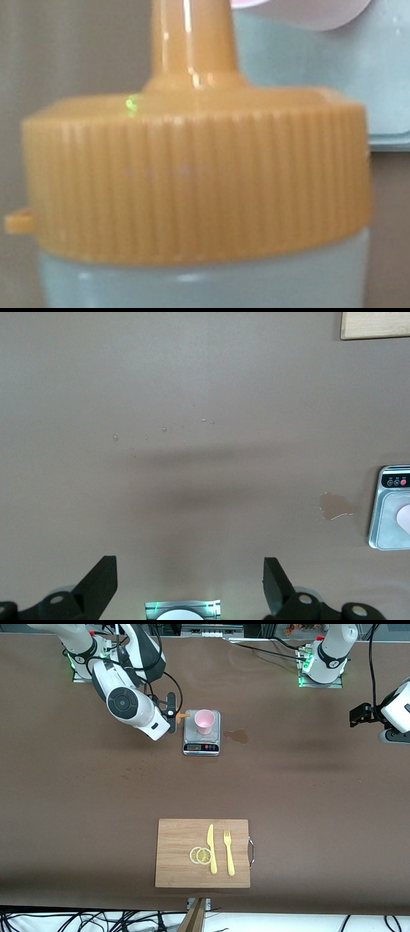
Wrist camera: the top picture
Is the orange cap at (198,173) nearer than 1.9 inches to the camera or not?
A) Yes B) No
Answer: B
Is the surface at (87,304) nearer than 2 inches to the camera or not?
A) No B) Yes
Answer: A
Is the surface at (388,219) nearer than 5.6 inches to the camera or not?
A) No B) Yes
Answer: A
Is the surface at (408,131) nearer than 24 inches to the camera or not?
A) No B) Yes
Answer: B
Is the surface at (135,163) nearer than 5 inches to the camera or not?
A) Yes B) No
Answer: A
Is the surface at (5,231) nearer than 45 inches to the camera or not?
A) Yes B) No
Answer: A
